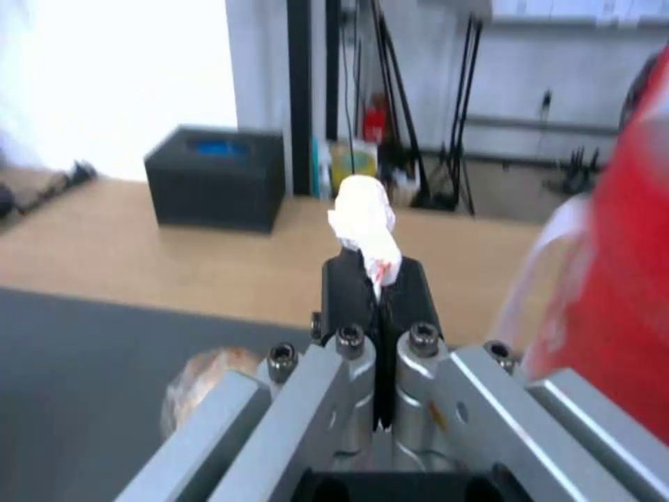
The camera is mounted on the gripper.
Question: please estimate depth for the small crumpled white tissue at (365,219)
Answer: About 122 mm.

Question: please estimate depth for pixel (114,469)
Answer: About 320 mm.

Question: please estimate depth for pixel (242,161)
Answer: About 554 mm.

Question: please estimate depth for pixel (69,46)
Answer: About 615 mm.

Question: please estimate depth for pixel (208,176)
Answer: About 541 mm.

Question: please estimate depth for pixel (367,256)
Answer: About 118 mm.

